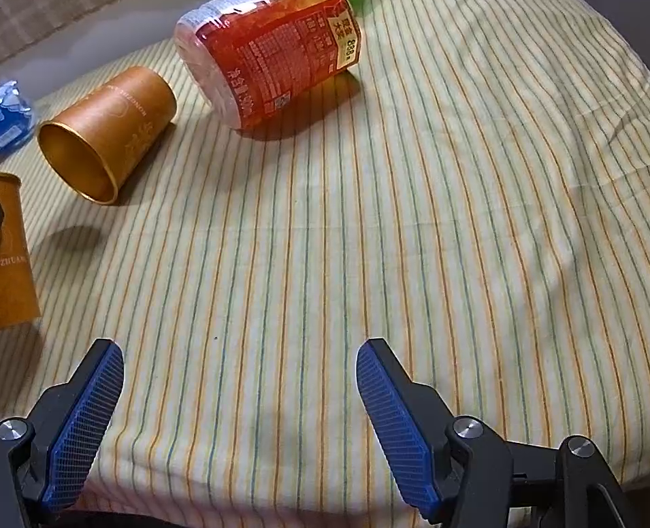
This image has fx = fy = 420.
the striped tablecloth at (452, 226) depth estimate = 194 millimeters.
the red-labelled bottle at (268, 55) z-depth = 210 millimeters.
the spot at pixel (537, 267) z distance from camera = 169 millimeters.
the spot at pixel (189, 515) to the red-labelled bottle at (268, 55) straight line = 239 millimeters.
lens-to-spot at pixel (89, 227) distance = 249 millimeters.
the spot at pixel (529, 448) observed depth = 79 millimeters.
